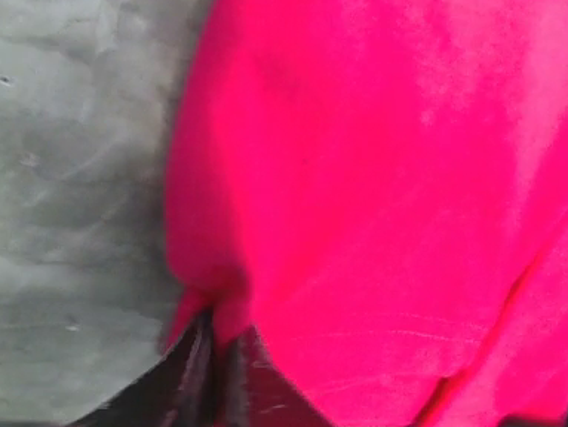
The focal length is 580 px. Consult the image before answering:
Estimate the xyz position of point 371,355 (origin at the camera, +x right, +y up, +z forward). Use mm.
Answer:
(27, -45, 182)

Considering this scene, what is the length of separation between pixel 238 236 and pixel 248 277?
0.01 metres

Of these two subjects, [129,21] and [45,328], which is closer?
[129,21]

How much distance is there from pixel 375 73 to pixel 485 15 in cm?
3.0

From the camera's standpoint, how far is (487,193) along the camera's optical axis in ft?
0.54

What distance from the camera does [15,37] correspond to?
98 millimetres

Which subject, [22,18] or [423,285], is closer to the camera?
[22,18]

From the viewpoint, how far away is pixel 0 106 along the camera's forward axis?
102 millimetres

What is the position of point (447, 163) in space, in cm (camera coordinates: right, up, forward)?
(4.1, 1.2, 15.3)

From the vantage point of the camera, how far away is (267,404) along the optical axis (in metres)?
0.09

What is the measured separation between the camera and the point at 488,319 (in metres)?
0.20

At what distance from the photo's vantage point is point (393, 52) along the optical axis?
13.0 cm

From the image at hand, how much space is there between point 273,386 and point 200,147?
5.3 cm

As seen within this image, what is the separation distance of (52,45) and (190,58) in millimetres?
26

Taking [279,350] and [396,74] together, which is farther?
[279,350]

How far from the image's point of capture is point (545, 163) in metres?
0.17

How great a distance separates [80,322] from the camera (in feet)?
0.44

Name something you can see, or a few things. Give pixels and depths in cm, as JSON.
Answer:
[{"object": "cloth", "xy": [442, 120], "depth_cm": 14.5}]
